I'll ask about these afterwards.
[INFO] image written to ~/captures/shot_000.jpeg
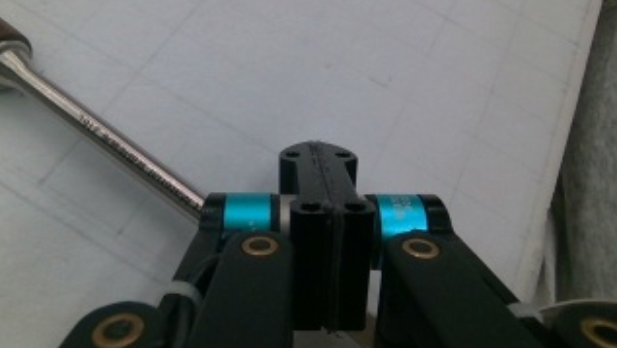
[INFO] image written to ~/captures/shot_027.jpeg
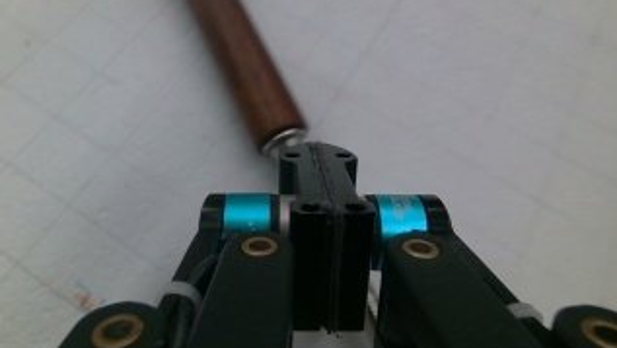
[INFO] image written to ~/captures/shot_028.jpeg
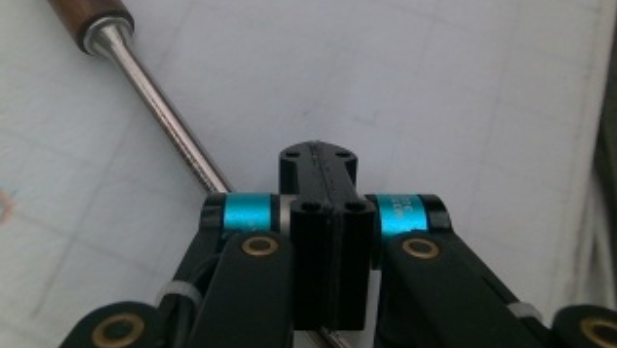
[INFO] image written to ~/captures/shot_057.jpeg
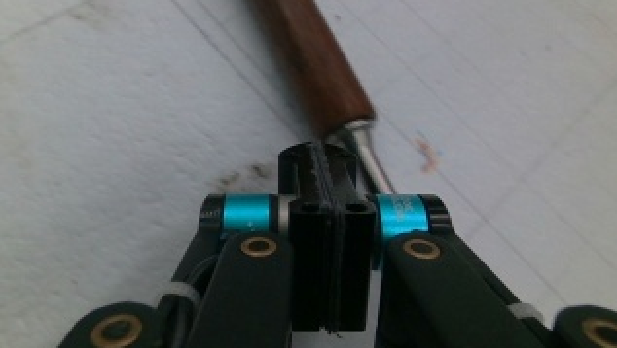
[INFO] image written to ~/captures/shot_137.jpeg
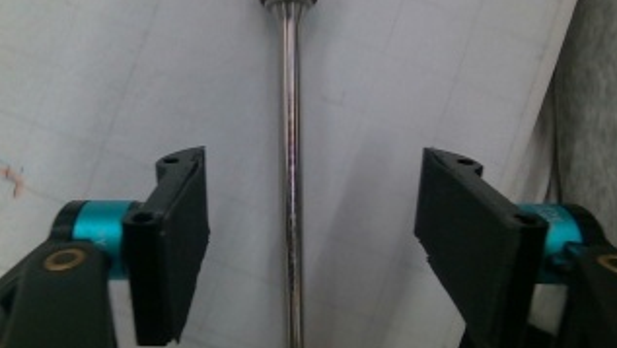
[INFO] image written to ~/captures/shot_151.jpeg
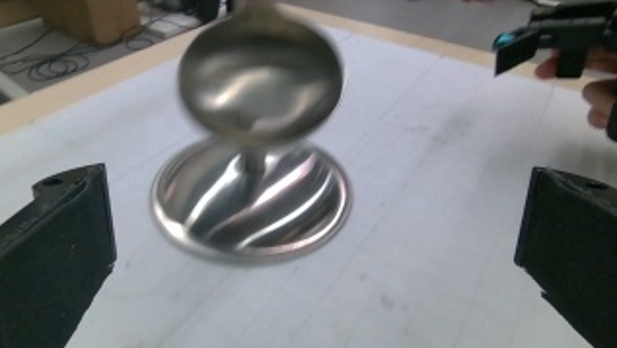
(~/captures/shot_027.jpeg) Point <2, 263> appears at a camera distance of eleven centimetres.
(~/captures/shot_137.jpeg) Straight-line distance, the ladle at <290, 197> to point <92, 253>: seven centimetres.
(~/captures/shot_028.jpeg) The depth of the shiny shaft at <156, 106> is eleven centimetres.
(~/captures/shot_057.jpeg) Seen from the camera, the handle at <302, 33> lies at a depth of eleven centimetres.
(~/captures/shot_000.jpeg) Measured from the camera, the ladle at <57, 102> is ten centimetres away.
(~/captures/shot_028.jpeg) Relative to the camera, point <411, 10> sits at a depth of thirteen centimetres.
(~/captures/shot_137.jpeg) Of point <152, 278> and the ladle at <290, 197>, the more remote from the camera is the ladle at <290, 197>.
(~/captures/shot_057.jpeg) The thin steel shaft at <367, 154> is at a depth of eleven centimetres.
